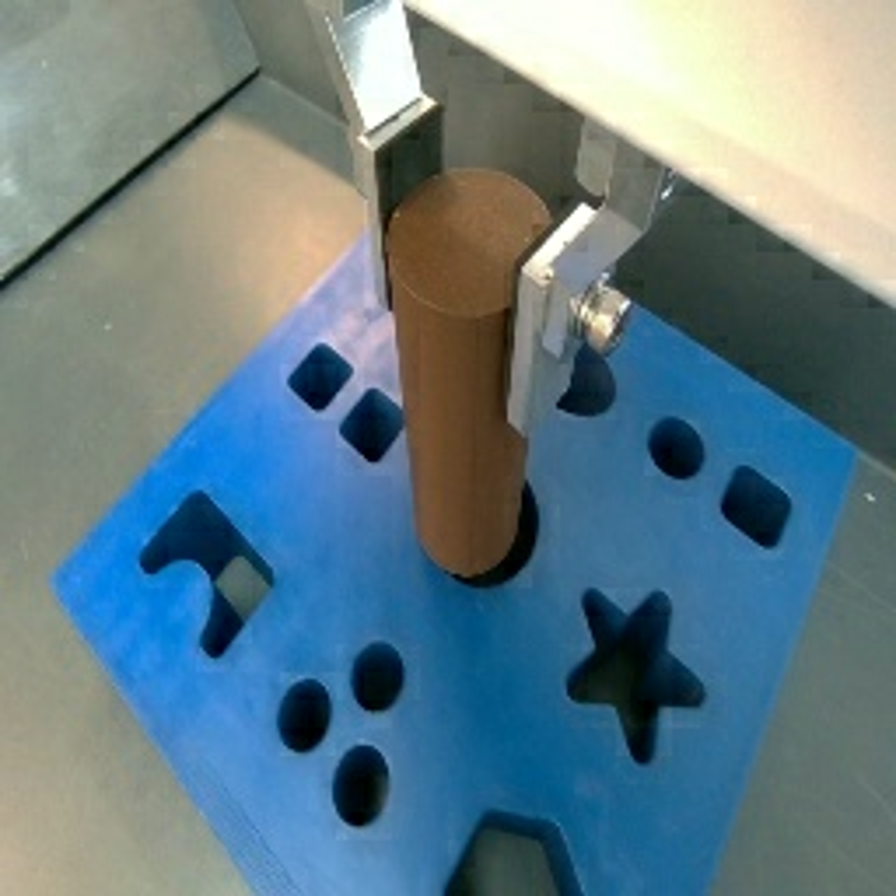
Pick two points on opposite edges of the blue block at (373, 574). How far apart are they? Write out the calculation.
Real size ≈ 24.4 cm
Edge pixels: (132, 490), (769, 713)
Apparent size = √((769 − 132)² + (713 − 490)²) = 675 px
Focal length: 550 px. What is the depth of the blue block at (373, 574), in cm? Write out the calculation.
Depth = focal length × real size / apparent size = 550 × 24.4 / 675 = 19.9 cm
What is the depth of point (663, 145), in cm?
7.5
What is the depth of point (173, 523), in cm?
22.0
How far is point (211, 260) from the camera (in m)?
0.35
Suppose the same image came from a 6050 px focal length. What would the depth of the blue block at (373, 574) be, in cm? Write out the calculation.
Depth = focal length × real size / apparent size = 6050 × 24.4 / 675 = 218.7 cm
